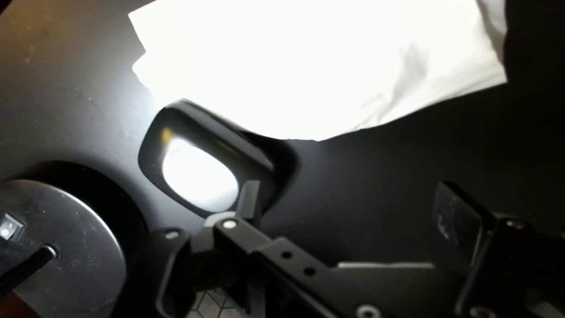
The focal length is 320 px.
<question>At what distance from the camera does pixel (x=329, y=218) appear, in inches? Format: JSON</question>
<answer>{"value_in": 9.0}</answer>
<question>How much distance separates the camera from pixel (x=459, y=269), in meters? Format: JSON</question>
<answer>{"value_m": 0.231}</answer>
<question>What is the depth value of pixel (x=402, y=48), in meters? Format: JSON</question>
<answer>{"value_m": 0.172}</answer>
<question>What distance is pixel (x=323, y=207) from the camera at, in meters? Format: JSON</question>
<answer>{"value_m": 0.227}</answer>
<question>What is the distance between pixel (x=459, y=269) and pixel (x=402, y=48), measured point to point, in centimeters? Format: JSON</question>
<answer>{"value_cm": 16.2}</answer>
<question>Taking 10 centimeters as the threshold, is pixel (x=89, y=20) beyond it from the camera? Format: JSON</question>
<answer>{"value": true}</answer>
